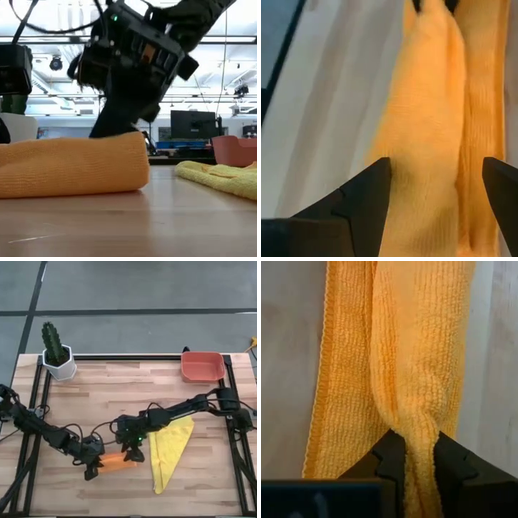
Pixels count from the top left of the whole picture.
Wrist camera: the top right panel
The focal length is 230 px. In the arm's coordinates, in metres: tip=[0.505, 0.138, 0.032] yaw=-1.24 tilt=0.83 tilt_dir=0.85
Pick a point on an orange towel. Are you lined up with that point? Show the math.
Orange towel: pixel (429, 135)
Spot straight below the gripper: (455, 172)
Offset right in the image ≈ -0.009 m
Offset up in the image ≈ 0.018 m
Image right, in the arm's axes = (cos(yaw), sin(yaw)) = (cos(-1.24), sin(-1.24)) = (0.325, -0.946)
Image up, in the arm's axes = (-sin(yaw), cos(yaw)) = (0.946, 0.325)
Move = offset right × image right + offset up × image up = -0.009 × (0.325, -0.946) + 0.018 × (0.946, 0.325) = (0.014, 0.014) m
Target = tip + move = (0.505, 0.138) + (0.014, 0.014) = (0.519, 0.152) m
Length of the move = √(0.014² + 0.014²) = 0.01980 m
Lined up (within 0.02 m)? 0.01980 < 0.02, so yes
